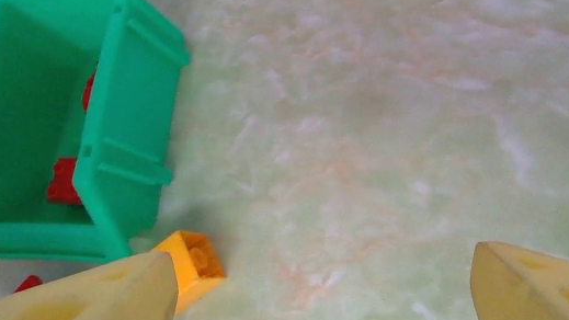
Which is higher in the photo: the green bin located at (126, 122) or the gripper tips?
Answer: the green bin located at (126, 122)
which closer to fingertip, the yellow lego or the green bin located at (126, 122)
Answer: the yellow lego
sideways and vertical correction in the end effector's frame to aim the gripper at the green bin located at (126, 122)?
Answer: left: 4.5 inches, down: 1.9 inches
